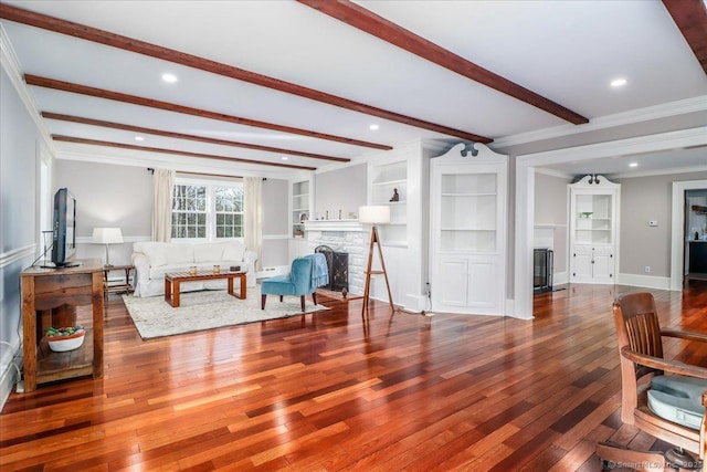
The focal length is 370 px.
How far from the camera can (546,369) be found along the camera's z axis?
10.6 feet

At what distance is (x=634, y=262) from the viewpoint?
26.4 feet

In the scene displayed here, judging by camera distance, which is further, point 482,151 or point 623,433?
point 482,151

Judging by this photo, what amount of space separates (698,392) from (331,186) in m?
6.53

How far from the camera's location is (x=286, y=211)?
9023 mm

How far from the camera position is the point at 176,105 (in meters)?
3.85

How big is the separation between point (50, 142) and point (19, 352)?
359cm

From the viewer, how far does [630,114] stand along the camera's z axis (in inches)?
156

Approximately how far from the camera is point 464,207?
5.68 m

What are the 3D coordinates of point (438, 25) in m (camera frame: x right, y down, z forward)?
(0.53, -1.32, 2.32)

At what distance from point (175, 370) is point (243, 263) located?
157 inches

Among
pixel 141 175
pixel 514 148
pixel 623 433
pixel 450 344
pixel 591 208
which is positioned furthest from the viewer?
pixel 591 208

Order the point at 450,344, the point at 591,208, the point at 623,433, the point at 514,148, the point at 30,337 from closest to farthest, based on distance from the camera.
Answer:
1. the point at 623,433
2. the point at 30,337
3. the point at 450,344
4. the point at 514,148
5. the point at 591,208

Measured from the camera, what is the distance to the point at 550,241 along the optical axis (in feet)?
24.8

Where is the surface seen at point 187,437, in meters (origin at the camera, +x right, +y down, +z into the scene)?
(-0.97, 1.17, 2.14)

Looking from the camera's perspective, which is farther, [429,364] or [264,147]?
[264,147]

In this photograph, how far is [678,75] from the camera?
3062mm

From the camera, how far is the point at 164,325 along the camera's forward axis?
4395 millimetres

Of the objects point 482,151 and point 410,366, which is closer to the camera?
point 410,366

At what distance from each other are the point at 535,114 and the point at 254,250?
6289mm

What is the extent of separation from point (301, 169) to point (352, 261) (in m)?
2.55

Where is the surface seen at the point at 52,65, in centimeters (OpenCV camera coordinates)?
(-241, -136, 294)

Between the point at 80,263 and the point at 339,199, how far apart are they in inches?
186
